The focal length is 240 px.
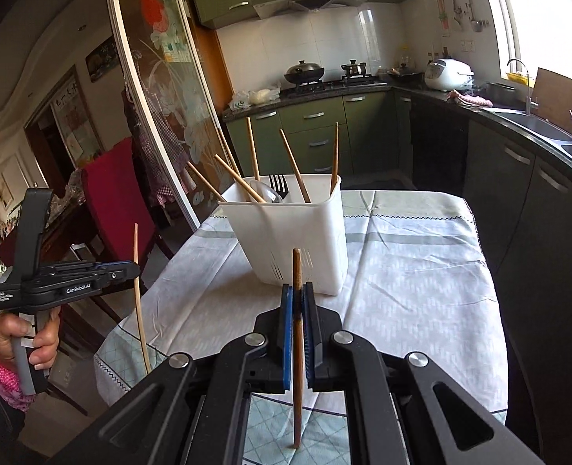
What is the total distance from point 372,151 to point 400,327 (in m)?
1.734

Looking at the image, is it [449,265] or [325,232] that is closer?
[325,232]

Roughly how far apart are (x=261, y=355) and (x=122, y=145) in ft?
4.085

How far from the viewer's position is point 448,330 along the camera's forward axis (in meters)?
0.229

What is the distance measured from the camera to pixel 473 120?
2.224 ft

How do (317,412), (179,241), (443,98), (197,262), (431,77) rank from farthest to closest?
(179,241)
(431,77)
(443,98)
(197,262)
(317,412)

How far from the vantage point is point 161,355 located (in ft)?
0.992

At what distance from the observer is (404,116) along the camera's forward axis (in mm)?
1382

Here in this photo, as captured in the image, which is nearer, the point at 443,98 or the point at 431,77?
the point at 443,98

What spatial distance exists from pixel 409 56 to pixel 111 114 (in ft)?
10.227

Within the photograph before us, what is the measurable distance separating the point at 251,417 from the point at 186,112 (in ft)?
4.400

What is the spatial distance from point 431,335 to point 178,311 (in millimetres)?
384

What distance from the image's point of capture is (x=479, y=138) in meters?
0.684

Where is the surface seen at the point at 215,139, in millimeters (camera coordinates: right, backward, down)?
(-481, -1507, -630)

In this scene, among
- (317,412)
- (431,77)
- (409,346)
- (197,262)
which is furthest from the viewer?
(431,77)

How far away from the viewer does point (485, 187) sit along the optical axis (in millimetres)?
730

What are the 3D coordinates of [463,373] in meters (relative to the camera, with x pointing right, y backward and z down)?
(0.198, -0.180, 0.159)

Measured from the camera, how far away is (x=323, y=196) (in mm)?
278

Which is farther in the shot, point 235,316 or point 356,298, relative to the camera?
point 235,316

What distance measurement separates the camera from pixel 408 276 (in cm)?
31.2

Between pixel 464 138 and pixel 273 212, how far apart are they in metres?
1.038

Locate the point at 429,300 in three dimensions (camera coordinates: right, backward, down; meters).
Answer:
(0.189, -0.271, 0.090)

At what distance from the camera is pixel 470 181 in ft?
2.762
